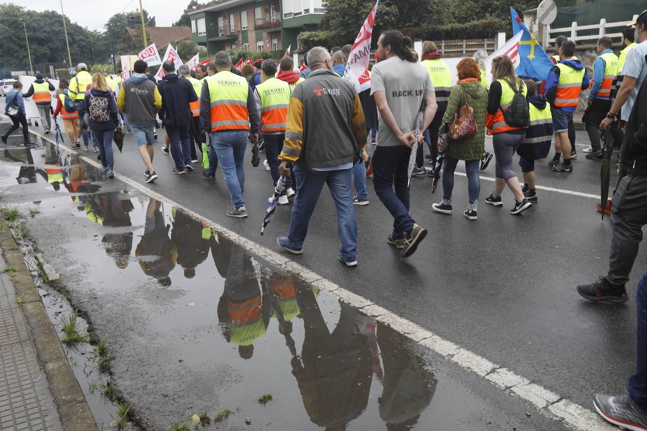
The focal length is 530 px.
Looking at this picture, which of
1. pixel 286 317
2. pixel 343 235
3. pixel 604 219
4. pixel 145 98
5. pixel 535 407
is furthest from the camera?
pixel 145 98

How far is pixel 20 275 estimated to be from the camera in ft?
16.5

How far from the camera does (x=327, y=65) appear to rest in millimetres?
5078

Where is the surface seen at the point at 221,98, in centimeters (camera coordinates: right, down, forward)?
(-134, -153, 695)

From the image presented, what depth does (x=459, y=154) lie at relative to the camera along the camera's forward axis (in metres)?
6.36

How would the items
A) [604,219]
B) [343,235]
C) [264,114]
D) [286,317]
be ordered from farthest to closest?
[264,114]
[604,219]
[343,235]
[286,317]

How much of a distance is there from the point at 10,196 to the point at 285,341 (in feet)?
22.7

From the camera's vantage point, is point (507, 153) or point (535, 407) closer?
point (535, 407)

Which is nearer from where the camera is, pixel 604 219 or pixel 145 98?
pixel 604 219

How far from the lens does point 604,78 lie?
871 centimetres

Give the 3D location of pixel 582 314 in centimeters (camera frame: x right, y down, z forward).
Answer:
(194, 74, 396)

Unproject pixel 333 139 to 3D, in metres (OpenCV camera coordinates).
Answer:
(0.09, -0.71, 4.92)

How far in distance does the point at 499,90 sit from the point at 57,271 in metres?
5.26

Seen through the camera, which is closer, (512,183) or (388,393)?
(388,393)

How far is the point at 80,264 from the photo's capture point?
5469 millimetres

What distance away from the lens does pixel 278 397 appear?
122 inches

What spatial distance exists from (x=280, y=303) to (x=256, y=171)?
583cm

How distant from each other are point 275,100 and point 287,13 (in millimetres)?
42518

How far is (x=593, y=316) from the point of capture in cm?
393

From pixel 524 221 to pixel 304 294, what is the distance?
10.3ft

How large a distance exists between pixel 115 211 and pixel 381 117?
427cm

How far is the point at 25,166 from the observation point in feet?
37.9

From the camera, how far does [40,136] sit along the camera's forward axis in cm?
1661
